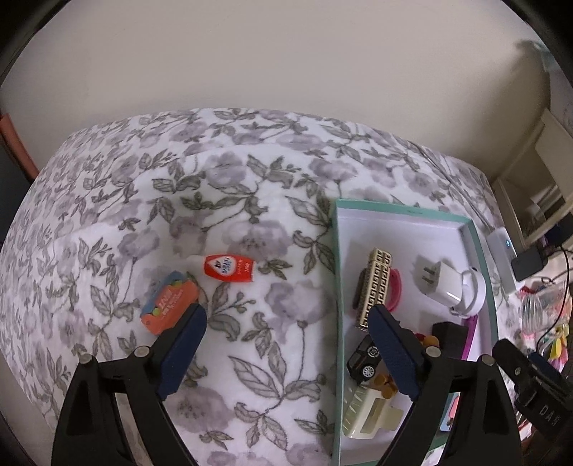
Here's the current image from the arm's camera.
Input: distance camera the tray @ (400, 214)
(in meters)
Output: It's 0.255 m away.
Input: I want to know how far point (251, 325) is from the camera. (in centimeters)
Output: The depth is 20.5 cm.
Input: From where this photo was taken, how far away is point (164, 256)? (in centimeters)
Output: 23.2 cm from the camera.
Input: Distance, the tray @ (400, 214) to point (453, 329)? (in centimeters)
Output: About 15.6 cm.
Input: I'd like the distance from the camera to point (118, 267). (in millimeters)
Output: 221 mm from the camera.
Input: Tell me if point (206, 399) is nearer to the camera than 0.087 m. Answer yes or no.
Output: no
